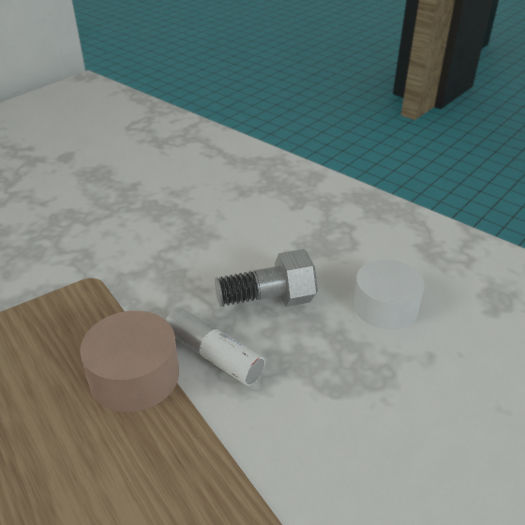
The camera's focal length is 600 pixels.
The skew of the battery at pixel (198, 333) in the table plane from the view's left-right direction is 39°.
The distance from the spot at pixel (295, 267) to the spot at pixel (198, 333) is 7.4 cm.
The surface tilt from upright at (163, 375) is 0°.
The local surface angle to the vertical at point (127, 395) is 0°.
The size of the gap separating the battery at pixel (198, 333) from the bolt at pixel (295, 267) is 1.7 cm.
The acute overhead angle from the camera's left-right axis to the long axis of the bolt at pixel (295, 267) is 15°.
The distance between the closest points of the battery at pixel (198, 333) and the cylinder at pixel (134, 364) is 0.6 cm.
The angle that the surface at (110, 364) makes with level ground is 0°.
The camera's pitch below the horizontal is 40°.
